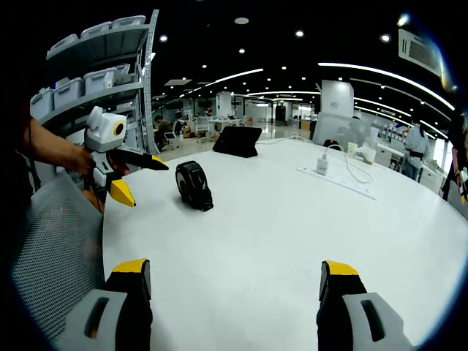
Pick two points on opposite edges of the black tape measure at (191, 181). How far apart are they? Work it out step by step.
Actual size ~ 10.2 cm
Opposite edges: (185, 162), (201, 209)
Size in the image = sqrt((201 - 185)**2 + (209 - 162)**2) = 50 px
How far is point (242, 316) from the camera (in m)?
0.122
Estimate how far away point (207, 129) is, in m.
4.906
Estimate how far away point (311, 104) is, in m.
4.691
